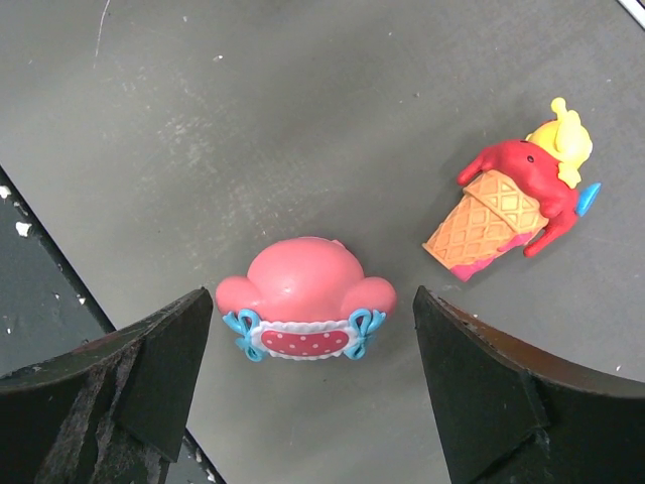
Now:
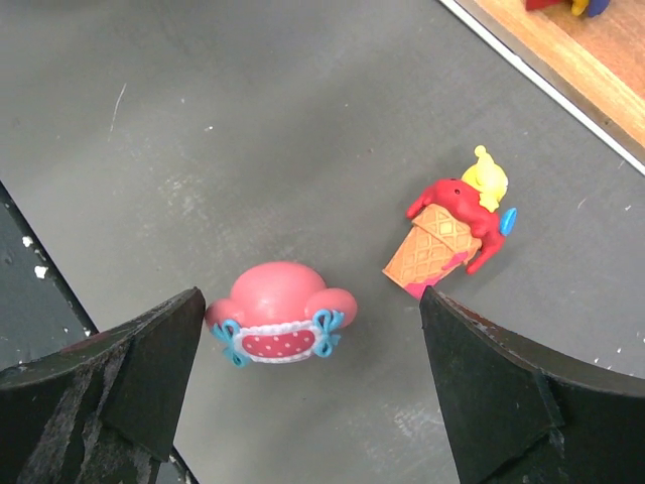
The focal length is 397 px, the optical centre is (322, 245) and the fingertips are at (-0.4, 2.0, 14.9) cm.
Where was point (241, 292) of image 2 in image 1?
[261, 277]
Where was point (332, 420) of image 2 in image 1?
[354, 404]
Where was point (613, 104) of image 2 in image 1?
out of view
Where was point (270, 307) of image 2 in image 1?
[297, 299]
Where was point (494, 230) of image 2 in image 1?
[569, 209]
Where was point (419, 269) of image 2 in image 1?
[470, 249]
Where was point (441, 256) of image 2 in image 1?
[499, 236]
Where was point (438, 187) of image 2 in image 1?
[505, 150]
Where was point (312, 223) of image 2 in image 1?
[342, 182]
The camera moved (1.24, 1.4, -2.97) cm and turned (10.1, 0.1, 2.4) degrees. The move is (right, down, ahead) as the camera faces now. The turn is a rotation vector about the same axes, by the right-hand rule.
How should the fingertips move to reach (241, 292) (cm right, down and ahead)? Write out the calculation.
In image 1: (261, 277)
Lens distortion: small
Corrected for the turn = (261, 277) rotated by (-10.1, -0.1, -2.4) degrees = (261, 352)
Disparity in y = 352 − 292 = 60 px
Pixels from centre = 352 − 245 = 107 px
Depth = (focal length × move down − pixels from centre × move ahead) / disparity = (397 × 1.4 − 107 × (-2.97)) / 60 = (555.8 − (-317.79)) / 60 = 873.59 / 60 = 14.6 cm
Right of the camera = (x − centre x) × depth / focal length = (241 − 322) × 14.6 / 397 = -3.0 cm
Down from the camera = (y − centre y) × depth / focal length = (292 − 245) × 14.6 / 397 = 1.7 cm
Offset = (right, down, depth) − fingertips = (-3.0, 1.7, 14.6) − (-0.4, 2.0, 14.9) = (-2.6, -0.3, -0.3) cm
Would the fingertips close on that exact spot? maybe
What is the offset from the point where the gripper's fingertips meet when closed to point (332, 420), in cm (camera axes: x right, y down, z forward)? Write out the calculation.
In image 1: (354, 404)
Lens distortion: small
Corrected for the turn = (354, 404) rotated by (-10.1, -0.1, -2.4) degrees = (365, 491)
Disparity in y = 491 − 420 = 71 px
Pixels from centre = 491 − 245 = 246 px
Depth = (focal length × move down − pixels from centre × move ahead) / disparity = (397 × 1.4 − 246 × (-2.97)) / 71 = (555.8 − (-730.62)) / 71 = 1286.42 / 71 = 18.1 cm
Right of the camera = (x − centre x) × depth / focal length = (332 − 322) × 18.1 / 397 = 0.5 cm
Down from the camera = (y − centre y) × depth / focal length = (420 − 245) × 18.1 / 397 = 8.0 cm
Offset = (right, down, depth) − fingertips = (0.5, 8.0, 18.1) − (-0.4, 2.0, 14.9) = (0.9, 6.0, 3.2) cm
Would the fingertips close on that exact spot? no
